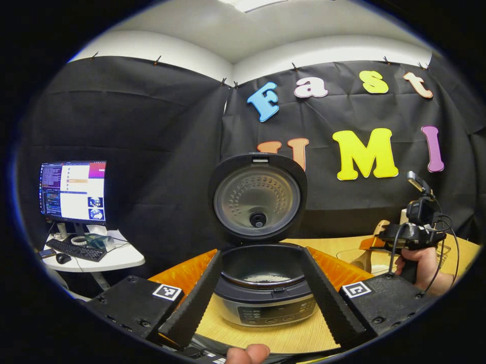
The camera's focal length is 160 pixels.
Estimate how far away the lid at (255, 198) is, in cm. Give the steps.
Real span ~ 20.6 cm
Opposite edges: (208, 198), (306, 198)
Span in the image = 306 - 208 = 98 px
Distance from the camera = focal length * real span / span in the image = 160 * 20.6 / 98 = 33.6 cm
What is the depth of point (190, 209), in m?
0.831
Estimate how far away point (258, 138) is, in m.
0.960
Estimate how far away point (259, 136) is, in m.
0.958
